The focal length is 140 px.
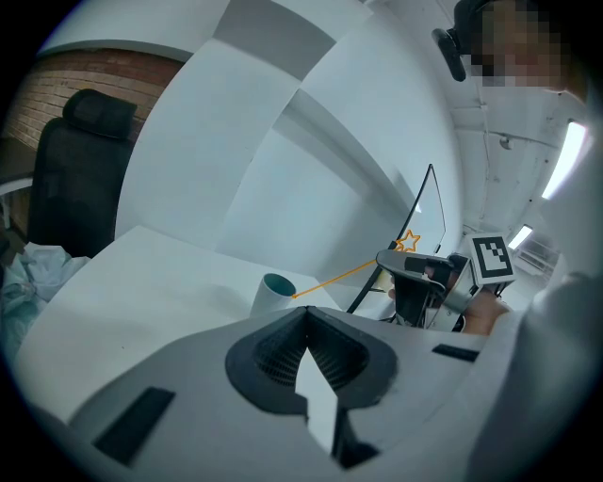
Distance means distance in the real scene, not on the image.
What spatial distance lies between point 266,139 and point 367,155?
520 millimetres

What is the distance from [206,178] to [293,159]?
418mm

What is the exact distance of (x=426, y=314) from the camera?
156mm

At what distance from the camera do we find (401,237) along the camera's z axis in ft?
2.366

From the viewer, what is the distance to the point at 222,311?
0.902ft

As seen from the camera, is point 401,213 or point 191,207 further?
point 401,213

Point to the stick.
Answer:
(338, 278)

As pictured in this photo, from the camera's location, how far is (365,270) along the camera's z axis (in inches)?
48.79

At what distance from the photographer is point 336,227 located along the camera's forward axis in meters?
0.909

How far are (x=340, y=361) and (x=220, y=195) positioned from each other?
1.685ft

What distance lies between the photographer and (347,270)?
1122mm

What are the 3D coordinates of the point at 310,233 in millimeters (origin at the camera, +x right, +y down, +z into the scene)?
(44, -32, 846)

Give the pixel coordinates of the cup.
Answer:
[274, 292]

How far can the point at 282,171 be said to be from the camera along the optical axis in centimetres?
64.9

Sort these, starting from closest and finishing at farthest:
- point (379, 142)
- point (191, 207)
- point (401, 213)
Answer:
point (191, 207) → point (379, 142) → point (401, 213)

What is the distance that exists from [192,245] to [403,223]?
1.640 meters

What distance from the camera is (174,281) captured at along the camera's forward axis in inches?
10.25

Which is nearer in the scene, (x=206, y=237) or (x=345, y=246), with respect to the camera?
(x=206, y=237)

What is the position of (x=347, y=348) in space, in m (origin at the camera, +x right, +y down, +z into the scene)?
(0.024, 0.060, 0.065)
